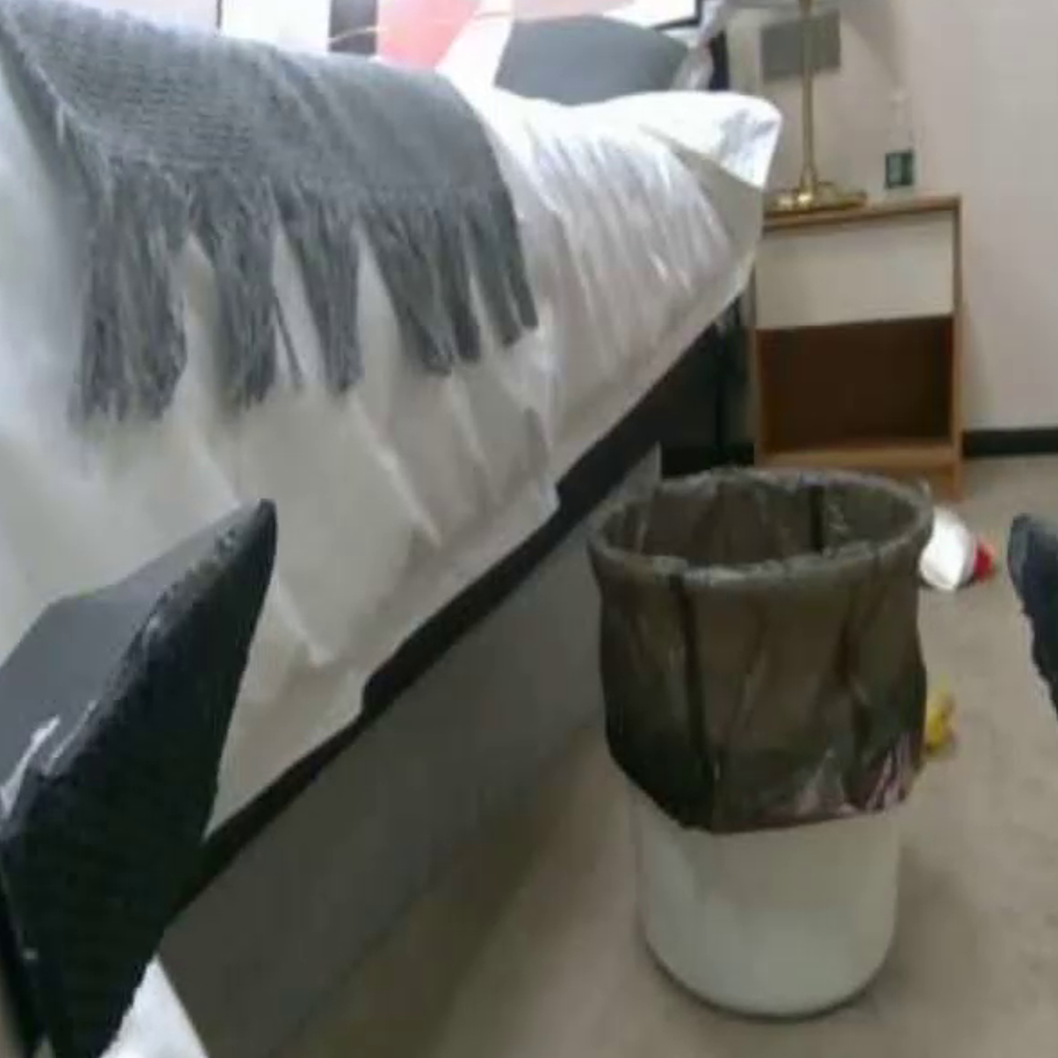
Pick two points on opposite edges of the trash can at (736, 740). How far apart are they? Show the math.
Physical size ≈ 20.9 cm
Edge pixels: (608, 738), (919, 745)
Size in pixels = √((919 − 608)² + (745 − 738)²) = 311 px
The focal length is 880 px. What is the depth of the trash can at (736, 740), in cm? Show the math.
Distance from the camera = focal length × physical size / size in pixels = 880 × 20.9 / 311 = 59.1 cm
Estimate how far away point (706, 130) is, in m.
1.406
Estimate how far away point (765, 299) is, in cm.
166.7
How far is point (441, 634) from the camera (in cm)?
72.9
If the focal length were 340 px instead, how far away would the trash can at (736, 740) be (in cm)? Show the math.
Distance from the camera = focal length × physical size / size in pixels = 340 × 20.9 / 311 = 22.8 cm
